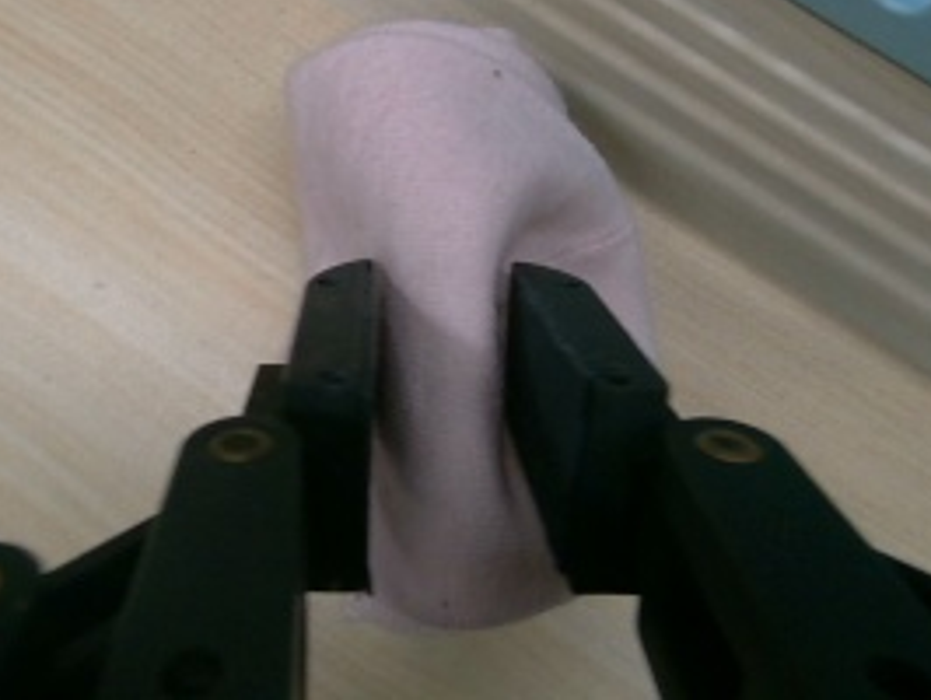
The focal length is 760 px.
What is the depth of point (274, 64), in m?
0.155
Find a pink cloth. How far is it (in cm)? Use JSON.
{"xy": [456, 183], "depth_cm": 9.9}
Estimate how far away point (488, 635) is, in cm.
15.0
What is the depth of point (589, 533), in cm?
7.8
